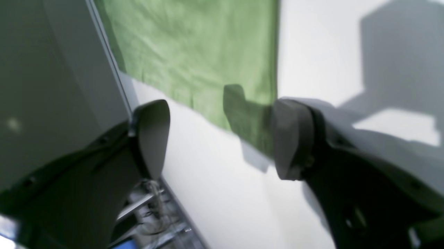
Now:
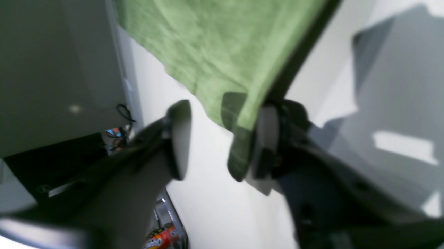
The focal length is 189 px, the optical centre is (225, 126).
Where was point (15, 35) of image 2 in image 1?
[46, 91]
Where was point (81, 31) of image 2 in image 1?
[99, 78]
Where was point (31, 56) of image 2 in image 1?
[60, 106]
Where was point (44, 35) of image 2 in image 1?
[69, 87]
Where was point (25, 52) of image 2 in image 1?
[54, 104]
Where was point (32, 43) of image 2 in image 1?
[60, 96]
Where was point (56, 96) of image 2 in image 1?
[83, 138]
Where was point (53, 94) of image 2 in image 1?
[80, 137]
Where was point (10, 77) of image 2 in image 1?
[44, 127]
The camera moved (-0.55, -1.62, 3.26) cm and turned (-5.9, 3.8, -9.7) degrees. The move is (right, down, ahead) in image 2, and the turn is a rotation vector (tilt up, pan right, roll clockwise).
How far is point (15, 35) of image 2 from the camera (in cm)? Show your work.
Match in image 1: (46, 91)
Lens distortion: too large to triangulate
Depth by eye: about 43.1 cm
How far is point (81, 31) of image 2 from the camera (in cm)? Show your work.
Match in image 1: (99, 78)
Lens distortion: small
Corrected for the turn = (99, 78) rotated by (5.9, -3.8, 9.7) degrees = (87, 30)
Parallax in x = 87 - 81 = 6 px, too small to triangulate
Depth by eye: about 50.9 cm
